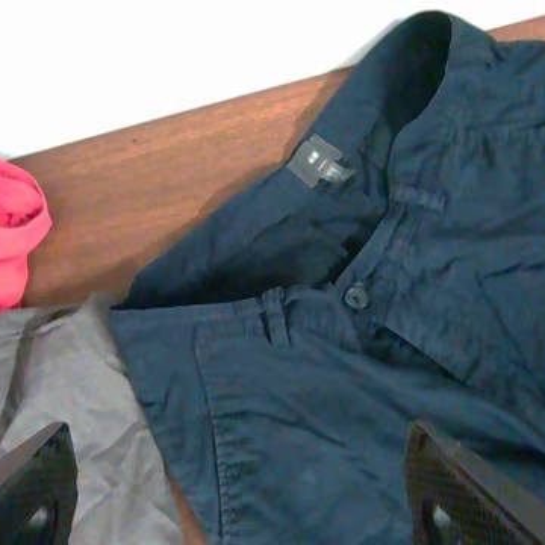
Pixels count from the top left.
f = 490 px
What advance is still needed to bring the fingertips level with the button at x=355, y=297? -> In the pointing direction, the distance still to close between the jaws and the button at x=355, y=297 is 23.3 cm.
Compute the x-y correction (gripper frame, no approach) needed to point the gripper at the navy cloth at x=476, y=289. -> Aligning the claw with the navy cloth at x=476, y=289 in the end effector's frame takes 16.6 cm right and 9.1 cm down.
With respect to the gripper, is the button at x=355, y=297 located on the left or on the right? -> From the hand's current position, the button at x=355, y=297 is to the right.
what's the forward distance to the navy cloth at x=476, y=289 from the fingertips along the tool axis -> Depth-wise, along the approach, the navy cloth at x=476, y=289 lies in front of the fingers by 23.8 cm.
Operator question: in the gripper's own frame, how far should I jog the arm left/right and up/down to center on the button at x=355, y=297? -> The in-plane displacement from the gripper axis to the button at x=355, y=297 amounts to 7.9 cm right and 9.5 cm down.
